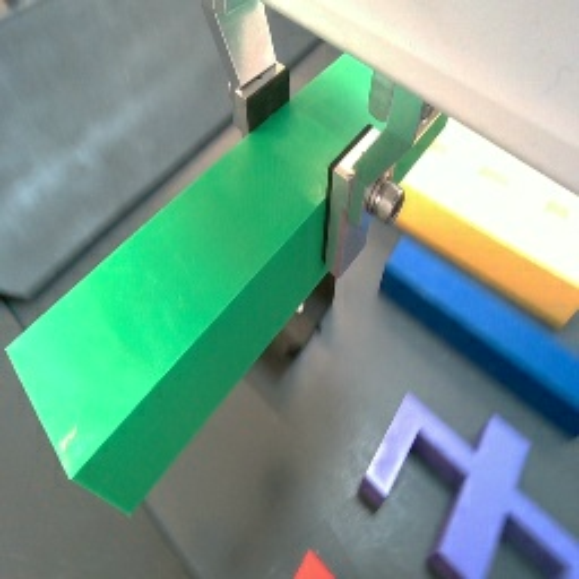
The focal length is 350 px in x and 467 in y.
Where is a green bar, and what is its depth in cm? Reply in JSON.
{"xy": [130, 365], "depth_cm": 8.5}
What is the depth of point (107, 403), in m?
0.081
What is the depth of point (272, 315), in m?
0.118
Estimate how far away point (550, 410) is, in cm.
31.1
